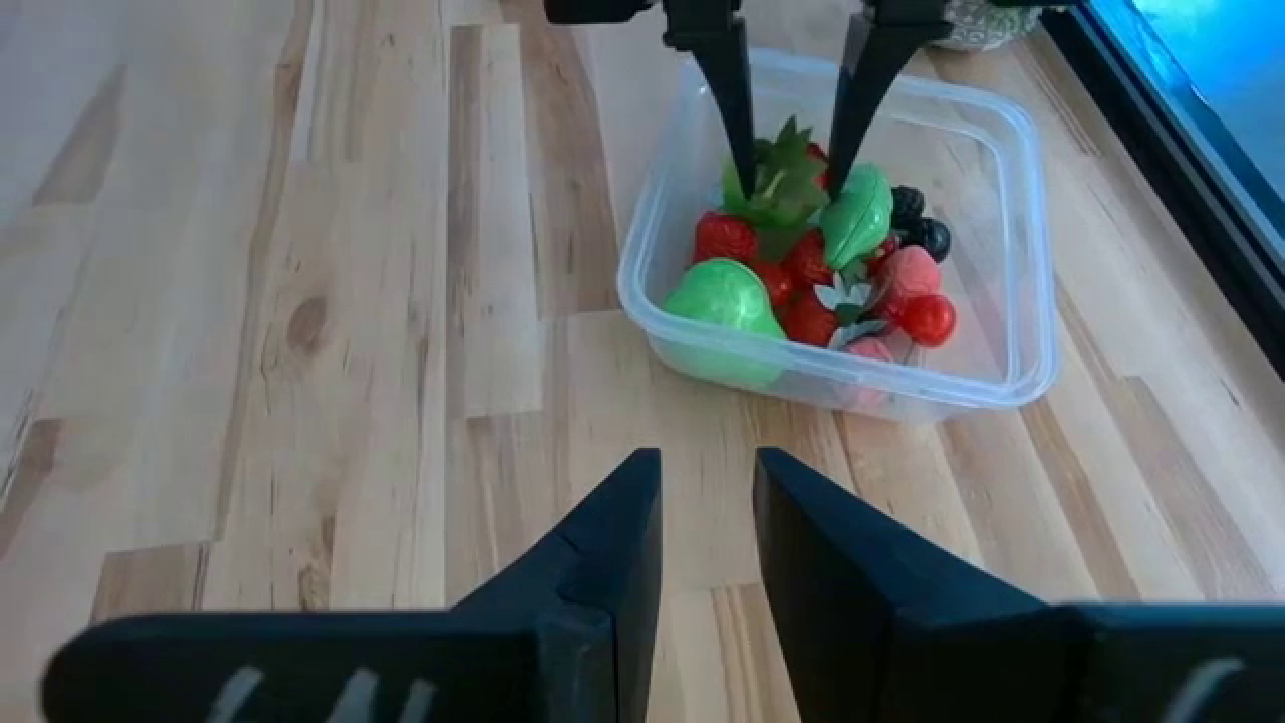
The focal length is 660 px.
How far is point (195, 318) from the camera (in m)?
0.299
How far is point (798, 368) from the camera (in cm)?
25.5
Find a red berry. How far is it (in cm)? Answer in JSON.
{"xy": [926, 320], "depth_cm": 30.6}
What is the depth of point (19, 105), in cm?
35.0
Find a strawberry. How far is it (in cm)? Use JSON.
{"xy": [725, 233], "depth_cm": 30.9}
